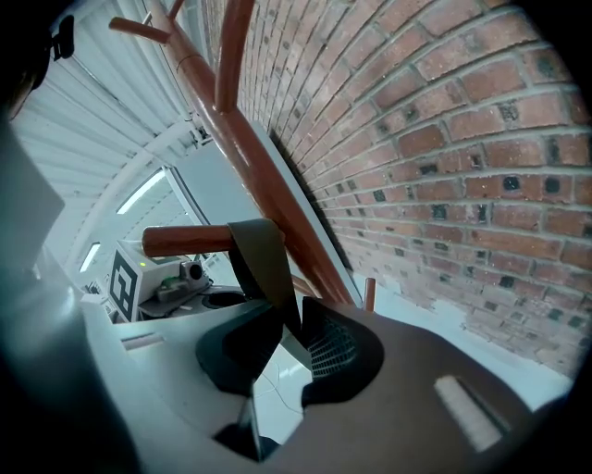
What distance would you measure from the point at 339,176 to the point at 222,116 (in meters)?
0.508

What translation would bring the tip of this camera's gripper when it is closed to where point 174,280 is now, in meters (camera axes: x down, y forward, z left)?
(-0.001, 0.014, 0.129)

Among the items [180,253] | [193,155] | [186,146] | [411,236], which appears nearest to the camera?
[180,253]

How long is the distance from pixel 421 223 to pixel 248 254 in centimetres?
44.7

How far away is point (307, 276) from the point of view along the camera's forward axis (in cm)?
12.4

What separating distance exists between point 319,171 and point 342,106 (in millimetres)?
321

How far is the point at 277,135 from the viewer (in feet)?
2.297

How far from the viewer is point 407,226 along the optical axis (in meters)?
0.368

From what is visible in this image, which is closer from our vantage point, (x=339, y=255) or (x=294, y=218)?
(x=294, y=218)

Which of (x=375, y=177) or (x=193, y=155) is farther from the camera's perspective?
(x=193, y=155)

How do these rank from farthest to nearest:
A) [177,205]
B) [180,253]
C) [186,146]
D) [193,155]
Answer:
[177,205] > [186,146] > [193,155] > [180,253]

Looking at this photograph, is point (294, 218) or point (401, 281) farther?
point (401, 281)

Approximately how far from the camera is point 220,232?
0.316 feet

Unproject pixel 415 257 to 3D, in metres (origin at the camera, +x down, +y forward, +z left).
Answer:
(0.086, 0.397, -0.414)

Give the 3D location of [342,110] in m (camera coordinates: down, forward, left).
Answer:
(-0.344, 0.306, -0.127)

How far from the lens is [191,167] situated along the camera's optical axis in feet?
1.765

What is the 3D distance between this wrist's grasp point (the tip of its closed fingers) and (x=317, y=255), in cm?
4.4

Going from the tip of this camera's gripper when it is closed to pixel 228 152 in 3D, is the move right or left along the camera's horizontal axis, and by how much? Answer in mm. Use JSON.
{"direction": "left", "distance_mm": 44}

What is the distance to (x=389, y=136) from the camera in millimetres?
255

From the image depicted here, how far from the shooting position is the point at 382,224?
46.5cm

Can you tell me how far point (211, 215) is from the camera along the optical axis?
601 mm

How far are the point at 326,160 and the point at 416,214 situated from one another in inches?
15.01

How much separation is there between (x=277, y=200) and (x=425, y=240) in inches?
17.94

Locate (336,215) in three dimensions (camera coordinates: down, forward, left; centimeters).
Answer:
(-9.7, 72.5, -20.8)

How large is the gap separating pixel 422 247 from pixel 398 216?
0.423ft

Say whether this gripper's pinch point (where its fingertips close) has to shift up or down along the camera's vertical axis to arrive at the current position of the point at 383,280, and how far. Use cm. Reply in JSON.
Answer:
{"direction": "down", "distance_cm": 21.0}

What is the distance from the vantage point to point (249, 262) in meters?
0.093
